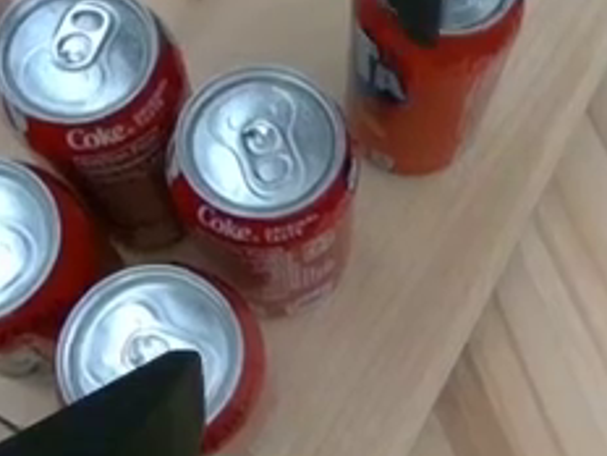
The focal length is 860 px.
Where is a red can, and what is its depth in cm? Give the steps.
Location: (260, 148)
Endpoints: (171, 190), (354, 190)
Size in the image = 354 - 171 = 183 px
Real size ≈ 6.0 cm
Depth = focal length · real size / size in the image = 860 · 6.0 / 183 = 28.2 cm
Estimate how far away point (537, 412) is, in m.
0.424
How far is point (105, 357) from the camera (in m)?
0.252
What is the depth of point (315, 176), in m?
0.279
